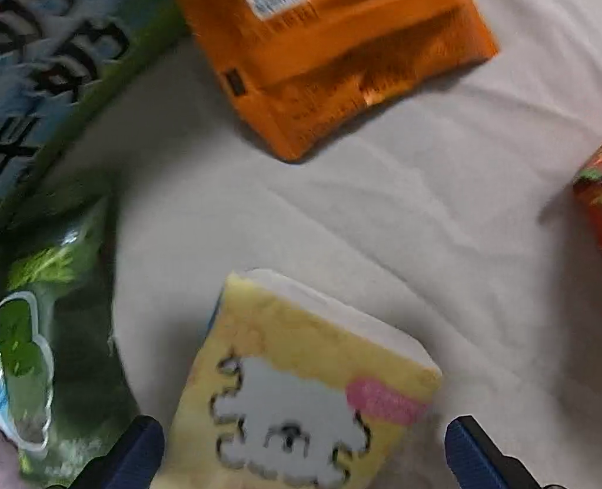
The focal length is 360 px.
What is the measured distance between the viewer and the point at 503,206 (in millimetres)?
99

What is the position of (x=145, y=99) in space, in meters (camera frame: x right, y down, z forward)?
(-0.053, -0.053, 0.111)

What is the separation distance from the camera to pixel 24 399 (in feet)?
0.31

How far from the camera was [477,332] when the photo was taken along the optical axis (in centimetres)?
9.9

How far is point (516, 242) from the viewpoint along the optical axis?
0.10 m

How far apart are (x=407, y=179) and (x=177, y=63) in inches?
3.41

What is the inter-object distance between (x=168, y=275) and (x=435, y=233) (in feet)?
0.27

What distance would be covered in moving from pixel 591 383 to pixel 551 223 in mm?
61

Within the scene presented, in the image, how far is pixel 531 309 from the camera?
0.10 m

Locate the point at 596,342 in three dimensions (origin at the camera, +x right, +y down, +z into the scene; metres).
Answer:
(0.106, 0.029, 0.093)

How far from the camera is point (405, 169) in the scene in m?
0.10

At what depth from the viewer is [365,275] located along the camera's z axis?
0.342 ft

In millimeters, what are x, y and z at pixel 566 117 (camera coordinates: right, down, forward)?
(90, -49, 95)

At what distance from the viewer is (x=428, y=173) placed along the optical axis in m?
0.10

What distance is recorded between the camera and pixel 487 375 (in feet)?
0.32

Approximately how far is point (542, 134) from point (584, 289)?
54 mm

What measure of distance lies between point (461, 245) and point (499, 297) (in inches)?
0.81

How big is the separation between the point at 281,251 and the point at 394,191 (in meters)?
0.04
